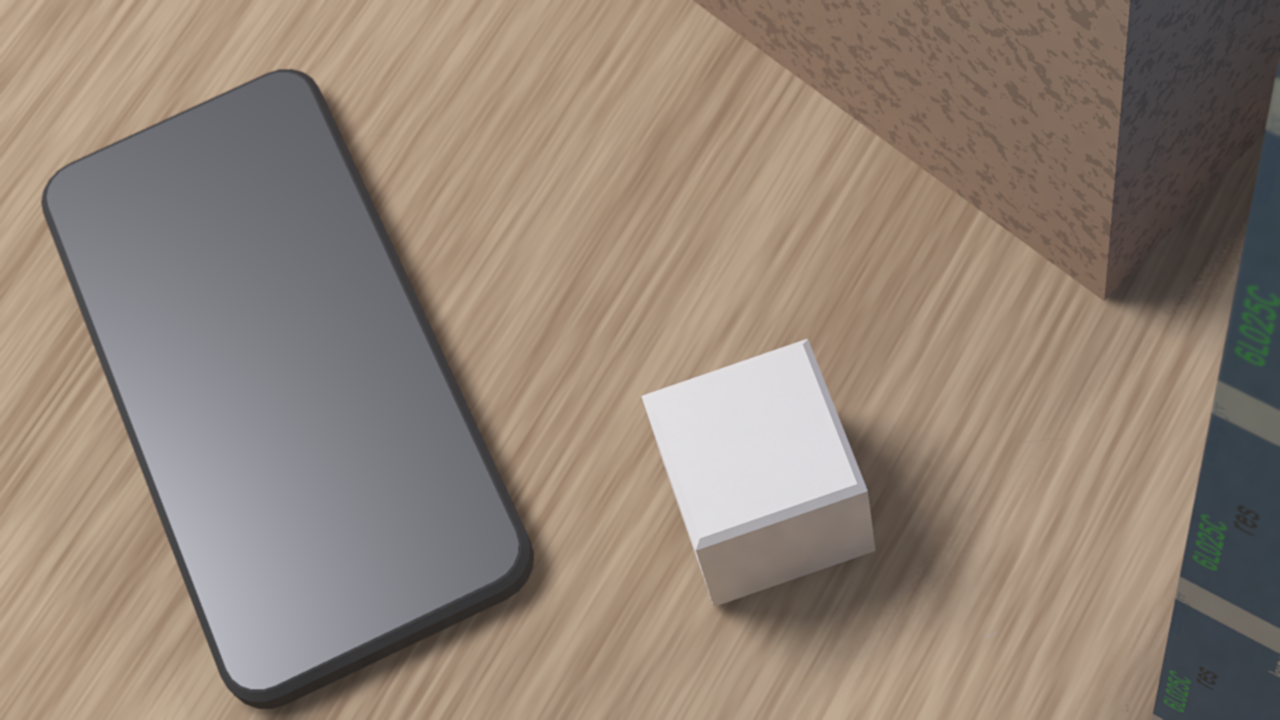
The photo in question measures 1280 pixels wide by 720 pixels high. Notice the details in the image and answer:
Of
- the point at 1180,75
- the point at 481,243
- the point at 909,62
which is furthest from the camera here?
the point at 481,243

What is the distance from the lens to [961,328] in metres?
0.491

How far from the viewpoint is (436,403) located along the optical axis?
1.612 feet

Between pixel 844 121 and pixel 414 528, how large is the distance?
131 millimetres

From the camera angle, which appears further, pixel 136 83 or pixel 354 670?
pixel 136 83

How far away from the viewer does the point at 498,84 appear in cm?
53.4

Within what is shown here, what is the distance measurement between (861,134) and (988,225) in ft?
0.118

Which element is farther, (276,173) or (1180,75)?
(276,173)

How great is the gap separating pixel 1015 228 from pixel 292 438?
159mm

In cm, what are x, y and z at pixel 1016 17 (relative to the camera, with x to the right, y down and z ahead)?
(6.8, -6.2, 42.5)

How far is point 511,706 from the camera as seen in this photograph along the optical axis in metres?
0.469

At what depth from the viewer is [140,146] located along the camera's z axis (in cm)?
53.0

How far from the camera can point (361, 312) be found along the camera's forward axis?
50.3 cm

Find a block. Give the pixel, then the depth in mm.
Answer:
(761, 472), 446 mm

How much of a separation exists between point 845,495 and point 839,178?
9.4 centimetres

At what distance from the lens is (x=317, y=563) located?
0.479 meters

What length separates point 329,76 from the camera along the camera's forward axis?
1.776ft

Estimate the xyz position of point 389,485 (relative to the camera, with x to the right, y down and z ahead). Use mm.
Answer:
(-52, 26, 485)
